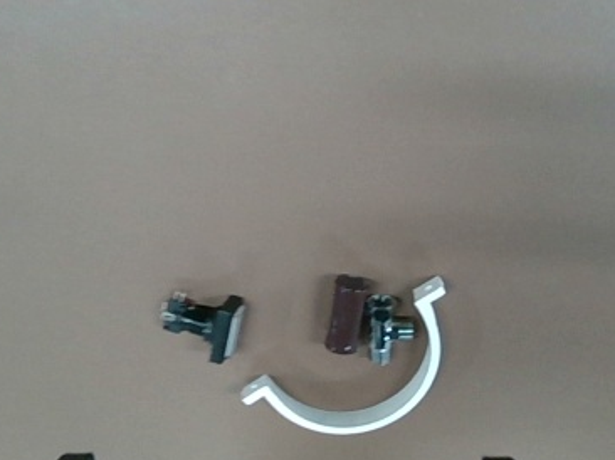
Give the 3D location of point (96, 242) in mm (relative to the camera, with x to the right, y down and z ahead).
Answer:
(-173, 11, 542)

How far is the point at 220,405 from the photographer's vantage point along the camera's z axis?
59.0cm

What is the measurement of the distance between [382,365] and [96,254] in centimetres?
26.2

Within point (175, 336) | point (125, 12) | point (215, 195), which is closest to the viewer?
point (125, 12)

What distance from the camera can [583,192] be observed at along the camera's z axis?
51.6 centimetres

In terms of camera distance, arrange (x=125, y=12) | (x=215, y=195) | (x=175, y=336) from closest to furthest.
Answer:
(x=125, y=12), (x=215, y=195), (x=175, y=336)

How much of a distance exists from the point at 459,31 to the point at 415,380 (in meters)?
0.291

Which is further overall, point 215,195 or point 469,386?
point 469,386

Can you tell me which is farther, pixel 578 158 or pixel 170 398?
pixel 170 398

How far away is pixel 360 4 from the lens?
0.476 metres

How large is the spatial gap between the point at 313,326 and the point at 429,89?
220 millimetres

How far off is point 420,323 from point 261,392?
151 mm

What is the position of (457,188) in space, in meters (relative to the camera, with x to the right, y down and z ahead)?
(0.120, -0.033, 0.518)

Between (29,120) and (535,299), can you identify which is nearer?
(29,120)

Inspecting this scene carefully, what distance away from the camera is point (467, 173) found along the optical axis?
0.514 metres

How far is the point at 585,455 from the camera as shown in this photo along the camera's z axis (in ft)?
1.962

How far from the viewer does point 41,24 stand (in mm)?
487

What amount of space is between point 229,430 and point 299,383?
8.3cm

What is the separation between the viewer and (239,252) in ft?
1.775

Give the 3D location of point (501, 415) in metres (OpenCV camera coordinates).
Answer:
(0.178, 0.170, 0.586)

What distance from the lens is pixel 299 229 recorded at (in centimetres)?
53.3

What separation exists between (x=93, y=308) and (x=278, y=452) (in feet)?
0.705

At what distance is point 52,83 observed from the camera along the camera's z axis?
1.643 feet
